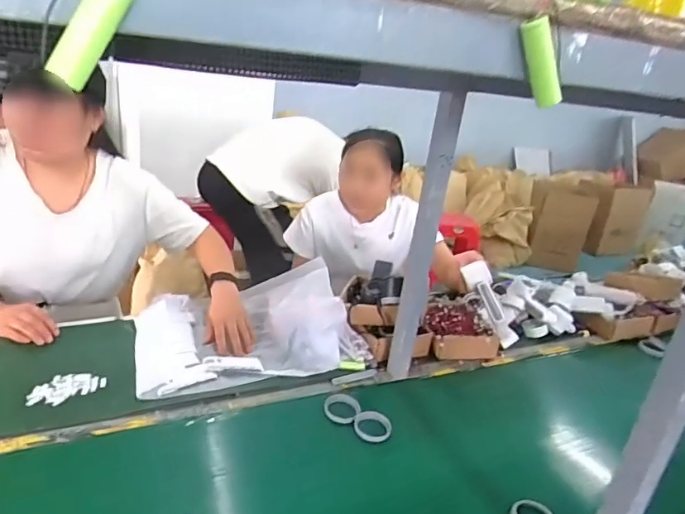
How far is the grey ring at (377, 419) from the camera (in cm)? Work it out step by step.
Endpoints: (353, 427), (392, 427)
True size ≈ 6.4 cm
Size in the image = 392 - 353 = 39 px
Focal length ≈ 500 px
Distance from the camera = focal length * true size / size in the image = 500 * 6.4 / 39 = 82.1 cm
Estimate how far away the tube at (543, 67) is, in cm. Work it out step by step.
Endpoints: (533, 18), (550, 107)
True size ≈ 5.2 cm
Size in the image = sqrt((550 - 533)^2 + (107 - 18)^2) = 91 px
Distance from the camera = focal length * true size / size in the image = 500 * 5.2 / 91 = 28.6 cm
